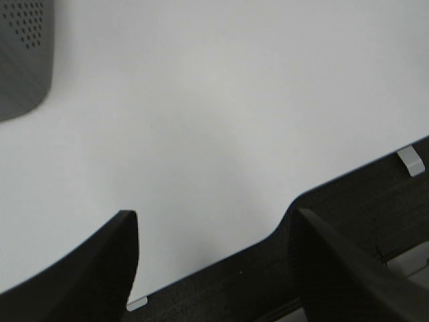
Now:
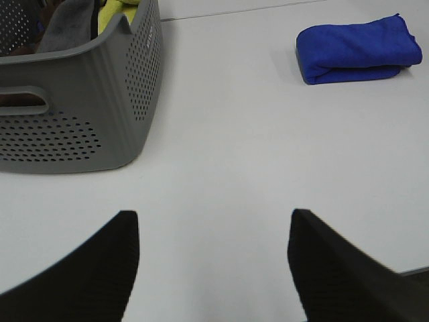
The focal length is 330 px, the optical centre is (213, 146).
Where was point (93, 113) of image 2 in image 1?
out of view
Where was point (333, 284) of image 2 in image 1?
on the gripper
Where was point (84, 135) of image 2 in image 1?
out of view
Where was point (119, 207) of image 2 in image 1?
[40, 159]
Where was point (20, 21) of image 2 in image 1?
out of view
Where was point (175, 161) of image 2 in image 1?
[96, 92]
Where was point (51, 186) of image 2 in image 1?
out of view
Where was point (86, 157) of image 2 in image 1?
out of view
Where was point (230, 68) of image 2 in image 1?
out of view
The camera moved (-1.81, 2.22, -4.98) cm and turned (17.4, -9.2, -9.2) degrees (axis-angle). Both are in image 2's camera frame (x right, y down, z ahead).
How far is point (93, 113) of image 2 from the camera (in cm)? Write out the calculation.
In image 1: out of view, so can't triangulate
Estimated depth ≈ 35.2 cm
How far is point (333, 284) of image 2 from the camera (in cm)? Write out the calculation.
In image 1: it moves with the camera, so can't triangulate
Estimated depth ≈ 8.4 cm
